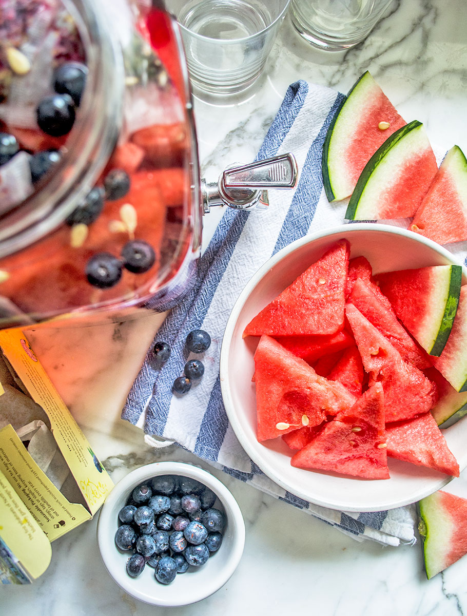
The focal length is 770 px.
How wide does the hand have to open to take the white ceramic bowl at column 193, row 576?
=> 9.8 centimetres
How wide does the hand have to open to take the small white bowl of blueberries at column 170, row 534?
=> 10.1 centimetres
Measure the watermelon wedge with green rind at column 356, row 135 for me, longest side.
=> 8.8 centimetres
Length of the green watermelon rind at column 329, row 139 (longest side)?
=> 9.4 centimetres
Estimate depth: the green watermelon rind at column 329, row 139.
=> 54.2 centimetres
